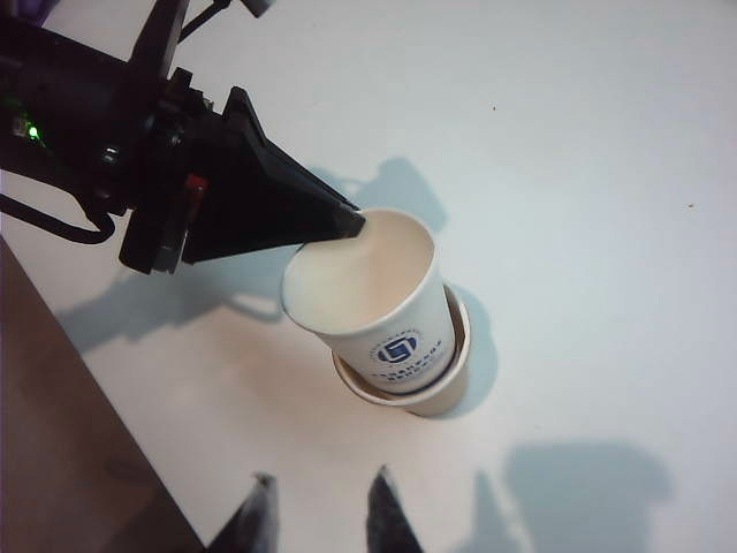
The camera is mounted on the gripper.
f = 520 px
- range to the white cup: 25.8 cm.
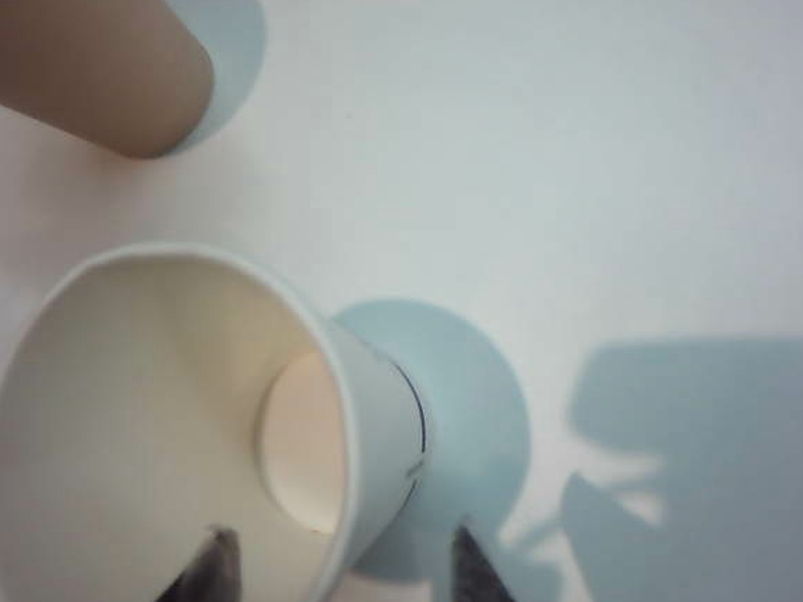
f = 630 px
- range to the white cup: 14.7 cm.
